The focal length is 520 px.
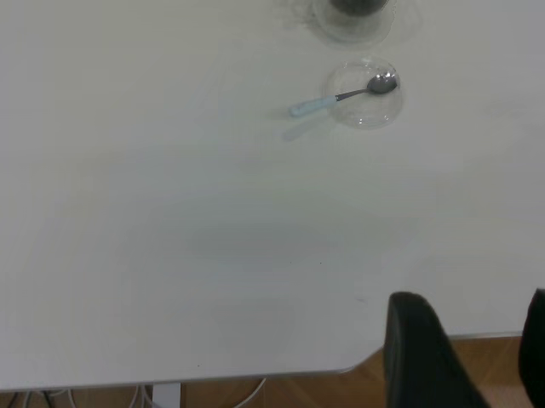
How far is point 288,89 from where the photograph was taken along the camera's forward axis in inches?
22.19

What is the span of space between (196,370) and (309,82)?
319 mm

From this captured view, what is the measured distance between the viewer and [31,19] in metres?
0.597

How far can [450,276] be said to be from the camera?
1.568ft

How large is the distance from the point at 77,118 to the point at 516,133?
45.3 centimetres

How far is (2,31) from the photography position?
0.588 m

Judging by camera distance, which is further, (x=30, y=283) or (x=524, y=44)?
(x=524, y=44)

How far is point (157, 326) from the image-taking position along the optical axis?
455 millimetres

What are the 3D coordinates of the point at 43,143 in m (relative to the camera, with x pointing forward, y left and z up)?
(0.528, 0.236, 0.067)

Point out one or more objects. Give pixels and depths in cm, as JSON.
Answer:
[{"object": "spoon", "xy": [341, 96], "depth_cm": 55.8}]

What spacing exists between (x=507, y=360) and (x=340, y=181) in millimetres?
792

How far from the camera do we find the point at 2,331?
45.0cm

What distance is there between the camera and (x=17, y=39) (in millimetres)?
583

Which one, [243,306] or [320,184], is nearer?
[243,306]

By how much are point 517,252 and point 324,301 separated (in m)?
0.187

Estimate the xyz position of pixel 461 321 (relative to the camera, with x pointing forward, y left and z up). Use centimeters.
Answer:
(46.0, -16.0, -9.8)

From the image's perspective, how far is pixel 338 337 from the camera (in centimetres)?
45.3
